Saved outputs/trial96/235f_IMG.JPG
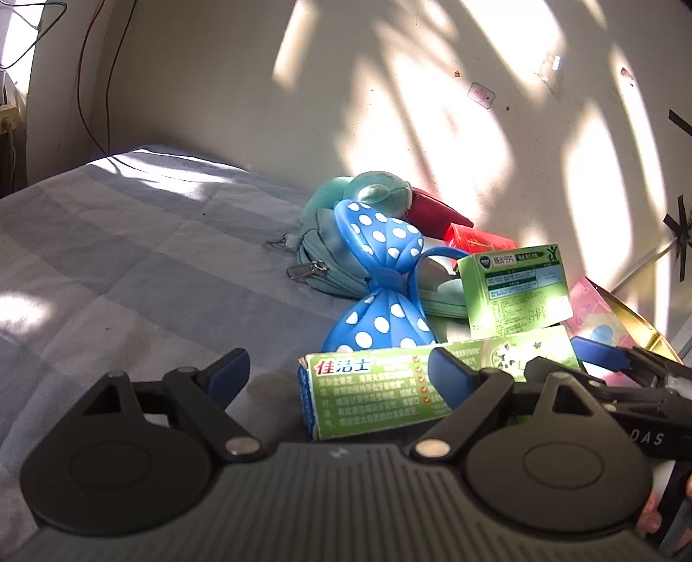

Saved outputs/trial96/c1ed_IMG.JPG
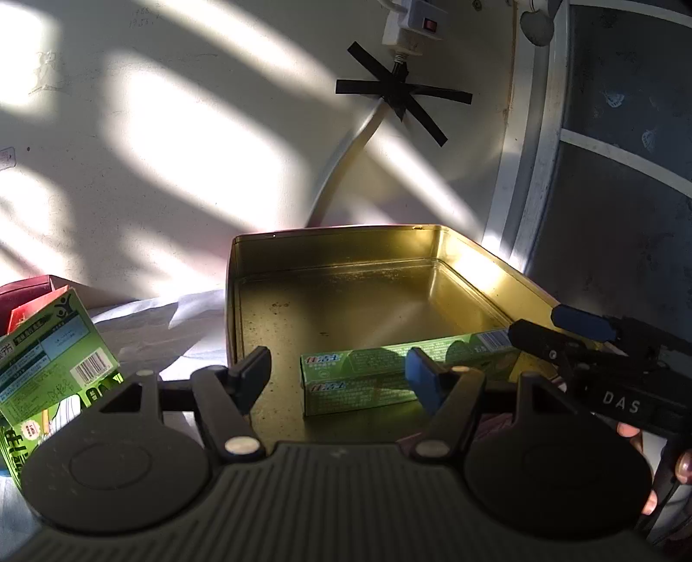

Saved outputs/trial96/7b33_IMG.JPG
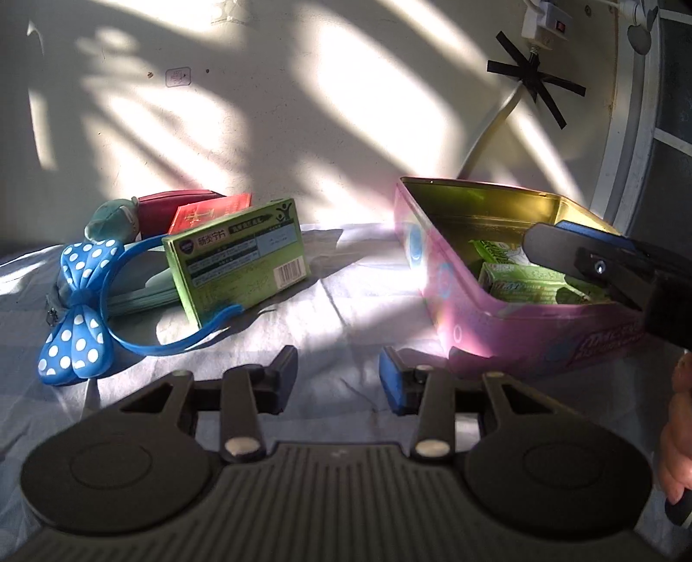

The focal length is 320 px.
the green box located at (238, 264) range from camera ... 25.5cm
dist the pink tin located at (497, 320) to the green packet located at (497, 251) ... 18.2cm
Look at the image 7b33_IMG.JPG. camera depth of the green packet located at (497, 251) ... 33.3cm
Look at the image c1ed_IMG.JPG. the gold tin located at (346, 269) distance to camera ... 44.7cm
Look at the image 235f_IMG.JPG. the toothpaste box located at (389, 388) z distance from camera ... 14.0cm
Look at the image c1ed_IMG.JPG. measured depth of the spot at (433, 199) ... 49.1cm
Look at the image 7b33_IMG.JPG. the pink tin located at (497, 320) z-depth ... 18.1cm
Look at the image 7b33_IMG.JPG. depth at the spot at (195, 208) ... 32.0cm
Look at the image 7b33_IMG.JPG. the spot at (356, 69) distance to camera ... 34.2cm
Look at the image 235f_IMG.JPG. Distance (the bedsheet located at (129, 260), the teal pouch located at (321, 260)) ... 14.4cm
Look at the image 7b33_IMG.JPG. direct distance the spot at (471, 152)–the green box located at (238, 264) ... 37.1cm
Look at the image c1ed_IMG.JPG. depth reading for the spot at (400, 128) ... 40.6cm
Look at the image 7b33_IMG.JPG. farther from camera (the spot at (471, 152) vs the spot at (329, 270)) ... the spot at (471, 152)
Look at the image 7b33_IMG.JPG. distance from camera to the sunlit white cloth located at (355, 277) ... 32.6cm
